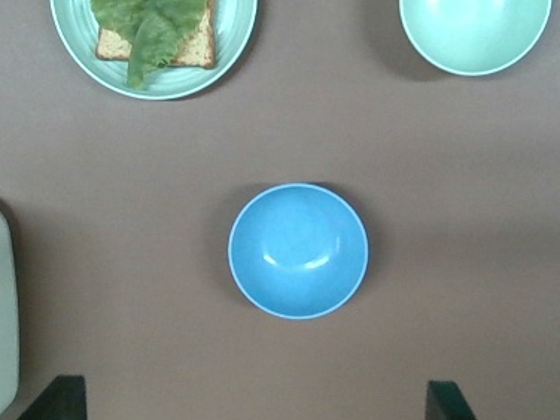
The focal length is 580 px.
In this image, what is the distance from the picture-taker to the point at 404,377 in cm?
63.8

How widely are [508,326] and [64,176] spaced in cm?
50.0

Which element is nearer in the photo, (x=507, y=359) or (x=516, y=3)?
(x=516, y=3)

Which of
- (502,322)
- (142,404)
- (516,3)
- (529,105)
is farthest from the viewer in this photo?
(142,404)

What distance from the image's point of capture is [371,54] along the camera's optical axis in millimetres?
571

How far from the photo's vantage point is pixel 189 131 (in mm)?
596

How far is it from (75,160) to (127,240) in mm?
100

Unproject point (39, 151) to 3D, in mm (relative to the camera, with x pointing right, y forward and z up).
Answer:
(-252, 606, 62)

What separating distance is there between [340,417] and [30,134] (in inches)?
17.89

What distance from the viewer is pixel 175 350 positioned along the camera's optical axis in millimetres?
645

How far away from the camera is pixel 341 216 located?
22.78 inches

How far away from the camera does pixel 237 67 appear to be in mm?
581

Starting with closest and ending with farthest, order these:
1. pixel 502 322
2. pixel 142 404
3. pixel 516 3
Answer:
pixel 516 3 → pixel 502 322 → pixel 142 404

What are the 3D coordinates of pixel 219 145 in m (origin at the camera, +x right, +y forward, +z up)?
(-0.062, 0.598, 0.067)

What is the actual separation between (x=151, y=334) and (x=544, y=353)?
1.413 ft

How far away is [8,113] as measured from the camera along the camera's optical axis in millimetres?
600

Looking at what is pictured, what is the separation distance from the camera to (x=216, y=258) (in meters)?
0.623

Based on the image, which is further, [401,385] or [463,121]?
[401,385]

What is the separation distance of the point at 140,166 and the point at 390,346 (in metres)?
0.331

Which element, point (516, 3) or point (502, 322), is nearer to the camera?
point (516, 3)

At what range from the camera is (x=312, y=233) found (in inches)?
23.62

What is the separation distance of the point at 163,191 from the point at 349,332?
25.2 cm

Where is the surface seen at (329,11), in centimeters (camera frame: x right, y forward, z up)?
(4.9, 56.5, 19.7)
